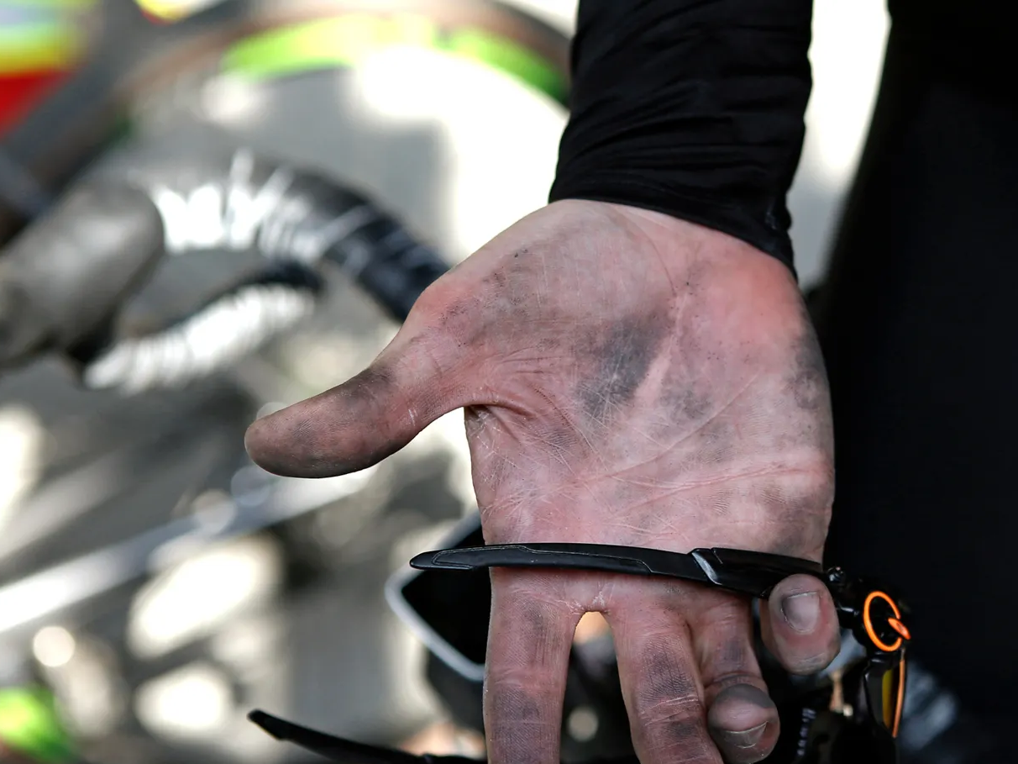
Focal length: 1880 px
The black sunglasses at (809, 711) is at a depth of 467 mm.
